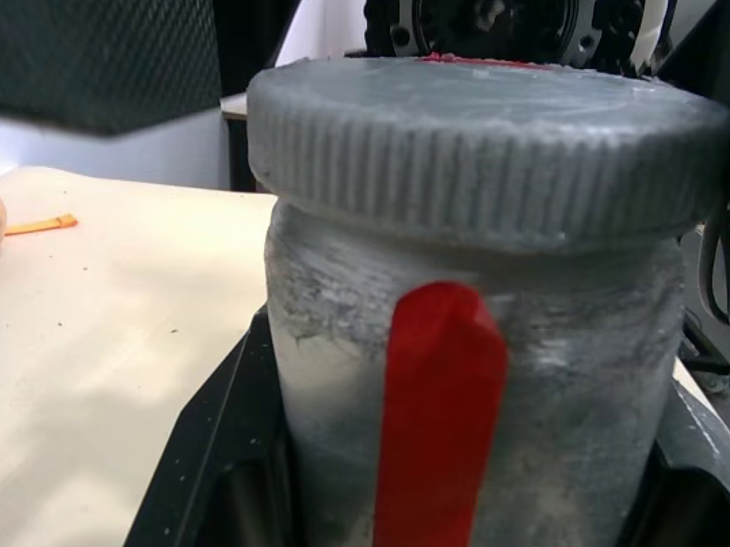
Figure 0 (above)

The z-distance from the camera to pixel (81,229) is five hundred sixty-six millimetres.
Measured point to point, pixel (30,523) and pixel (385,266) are two hundred seventy-six millimetres apart.
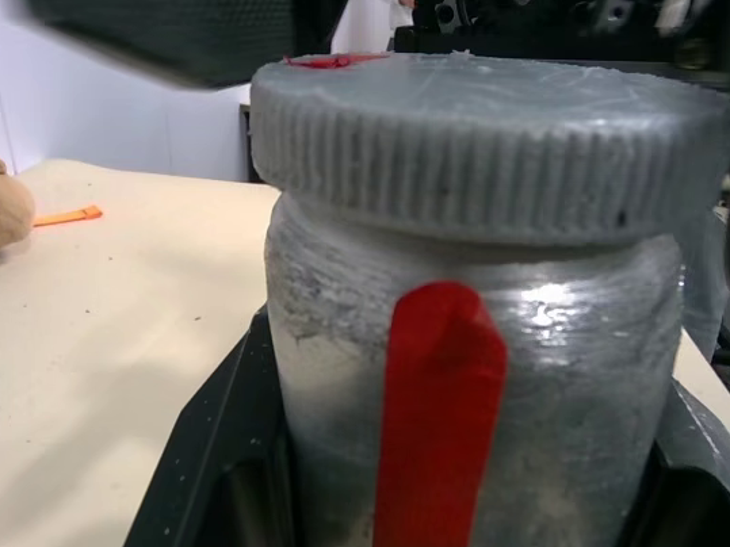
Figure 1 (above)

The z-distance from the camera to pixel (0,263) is four hundred seventy-six millimetres.
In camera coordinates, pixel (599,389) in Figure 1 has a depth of fifty-five millimetres.
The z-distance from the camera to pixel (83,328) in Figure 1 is three hundred ninety-three millimetres.
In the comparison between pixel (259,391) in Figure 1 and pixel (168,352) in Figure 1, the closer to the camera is pixel (259,391) in Figure 1.
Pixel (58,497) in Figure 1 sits two hundred sixty-two millimetres from the camera.
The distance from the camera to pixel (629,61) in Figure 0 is one hundred sixteen millimetres.
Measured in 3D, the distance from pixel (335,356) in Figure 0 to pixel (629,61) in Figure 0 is one hundred four millimetres.
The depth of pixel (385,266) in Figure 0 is fifty-five millimetres.
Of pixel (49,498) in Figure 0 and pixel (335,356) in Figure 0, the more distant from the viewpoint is pixel (49,498) in Figure 0.
